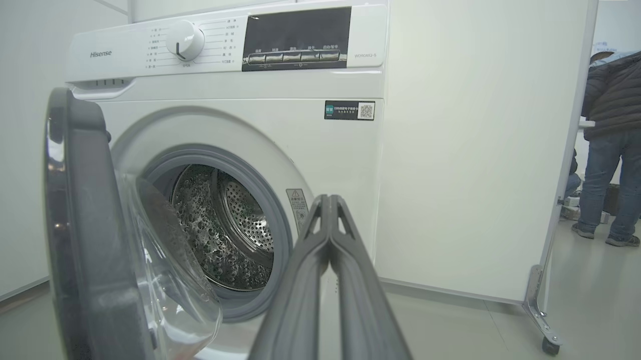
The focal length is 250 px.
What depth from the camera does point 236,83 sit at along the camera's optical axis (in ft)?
0.731

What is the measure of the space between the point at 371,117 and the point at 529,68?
24.01 inches

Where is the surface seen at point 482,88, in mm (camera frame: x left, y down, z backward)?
(-387, -215, -567)

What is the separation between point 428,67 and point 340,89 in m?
0.508

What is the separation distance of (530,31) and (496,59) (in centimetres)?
10.9

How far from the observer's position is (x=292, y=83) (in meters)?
0.213

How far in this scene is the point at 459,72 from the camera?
57.4cm

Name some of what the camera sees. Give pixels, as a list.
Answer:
- person (611, 149)
- steel drum (225, 224)

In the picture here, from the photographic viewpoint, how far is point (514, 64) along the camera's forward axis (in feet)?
1.790

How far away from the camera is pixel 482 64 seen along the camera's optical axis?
55.3 cm

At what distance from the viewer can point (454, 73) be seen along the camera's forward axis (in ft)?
1.902

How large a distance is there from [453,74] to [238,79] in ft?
1.834

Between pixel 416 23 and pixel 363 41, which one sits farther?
pixel 416 23

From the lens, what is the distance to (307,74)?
21.0 cm

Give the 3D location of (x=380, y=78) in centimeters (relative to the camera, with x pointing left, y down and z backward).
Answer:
(-5.1, -8.1, -19.8)

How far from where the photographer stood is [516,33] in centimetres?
53.7
